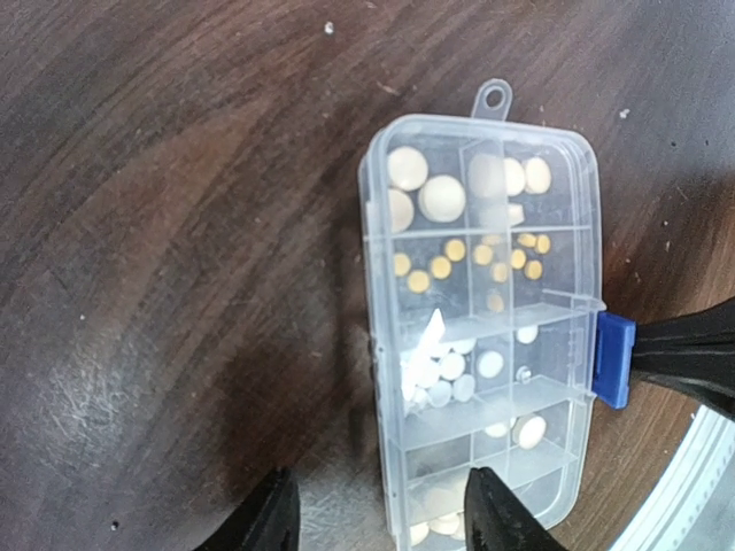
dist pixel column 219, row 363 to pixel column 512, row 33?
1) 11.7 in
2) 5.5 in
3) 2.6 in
2
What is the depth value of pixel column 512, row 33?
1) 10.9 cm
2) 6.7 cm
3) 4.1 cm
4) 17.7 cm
1
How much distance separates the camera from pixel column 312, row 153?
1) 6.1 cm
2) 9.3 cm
2
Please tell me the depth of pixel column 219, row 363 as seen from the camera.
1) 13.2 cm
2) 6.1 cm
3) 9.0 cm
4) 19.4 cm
3
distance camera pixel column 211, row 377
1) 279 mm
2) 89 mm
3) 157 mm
2
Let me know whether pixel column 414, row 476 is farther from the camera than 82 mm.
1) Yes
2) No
1
